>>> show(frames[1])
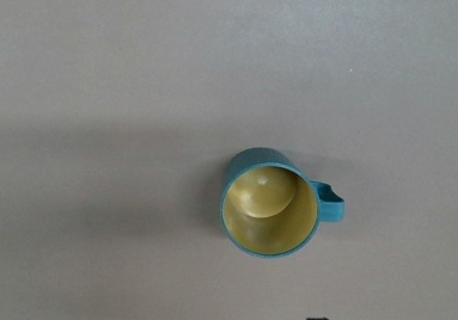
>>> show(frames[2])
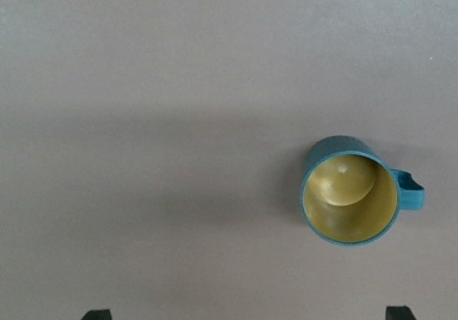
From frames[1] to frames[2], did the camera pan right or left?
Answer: Left.
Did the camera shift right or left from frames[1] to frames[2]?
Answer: Left.
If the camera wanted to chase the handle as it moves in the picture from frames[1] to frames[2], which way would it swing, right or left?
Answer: Right.
